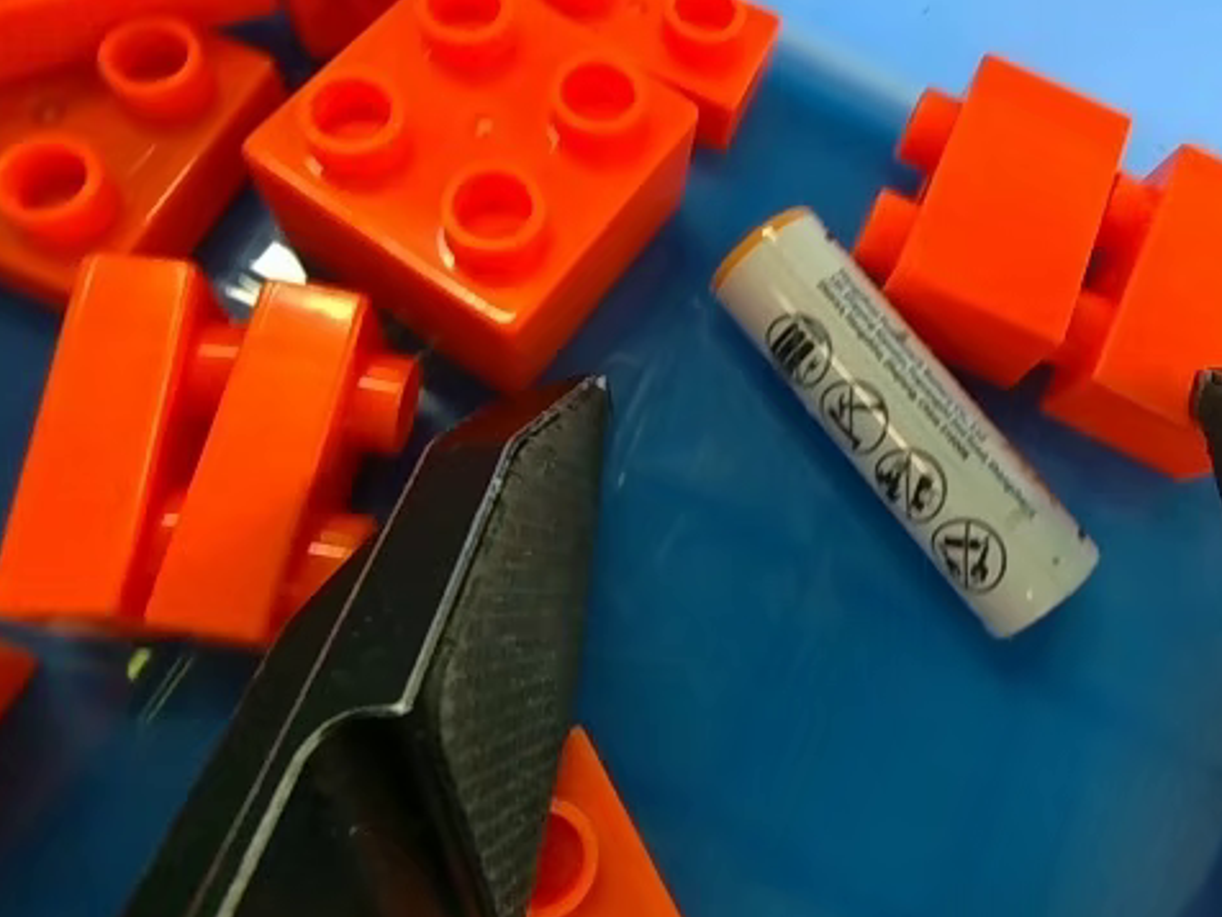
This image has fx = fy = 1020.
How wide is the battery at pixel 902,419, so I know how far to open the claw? 13 mm
